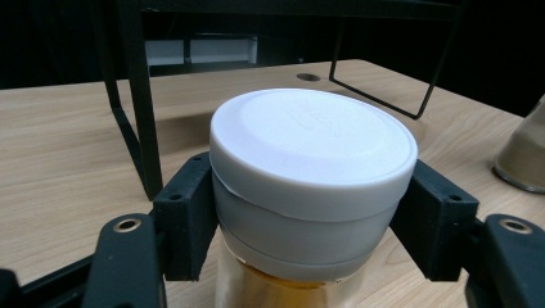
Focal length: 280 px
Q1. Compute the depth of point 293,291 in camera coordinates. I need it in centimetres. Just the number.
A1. 7.2

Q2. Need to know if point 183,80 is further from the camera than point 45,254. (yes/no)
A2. yes

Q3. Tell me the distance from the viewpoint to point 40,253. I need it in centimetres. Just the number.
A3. 16.1

